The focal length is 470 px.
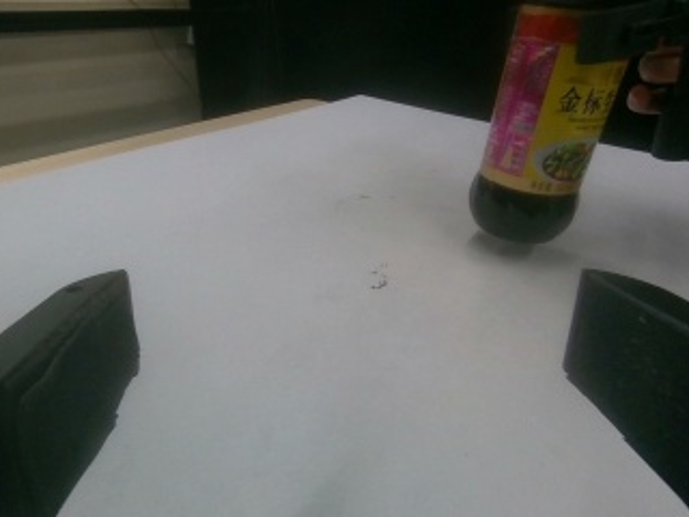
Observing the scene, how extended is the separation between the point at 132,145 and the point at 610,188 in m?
0.504

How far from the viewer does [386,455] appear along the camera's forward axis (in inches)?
7.18

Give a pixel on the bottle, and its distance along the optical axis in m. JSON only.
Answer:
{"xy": [543, 141], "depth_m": 0.273}

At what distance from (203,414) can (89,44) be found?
1655mm

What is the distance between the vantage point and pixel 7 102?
4.239 feet

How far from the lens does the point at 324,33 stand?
114.1 cm

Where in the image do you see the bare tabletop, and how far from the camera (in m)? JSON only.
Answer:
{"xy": [278, 324], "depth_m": 0.244}

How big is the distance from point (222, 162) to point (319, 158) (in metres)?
0.097

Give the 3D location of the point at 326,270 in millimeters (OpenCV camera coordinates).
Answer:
(-12, 7, 294)

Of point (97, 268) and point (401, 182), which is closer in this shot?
point (97, 268)

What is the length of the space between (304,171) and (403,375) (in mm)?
264

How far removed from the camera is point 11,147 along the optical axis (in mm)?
1349

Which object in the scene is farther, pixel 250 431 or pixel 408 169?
pixel 408 169

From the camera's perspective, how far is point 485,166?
0.302m

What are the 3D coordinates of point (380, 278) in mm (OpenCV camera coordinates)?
(21, 13, 290)

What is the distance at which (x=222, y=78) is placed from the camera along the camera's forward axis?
1523 mm

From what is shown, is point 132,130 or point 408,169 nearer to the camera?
point 408,169

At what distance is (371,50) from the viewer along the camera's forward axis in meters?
1.067

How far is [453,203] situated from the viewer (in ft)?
1.306
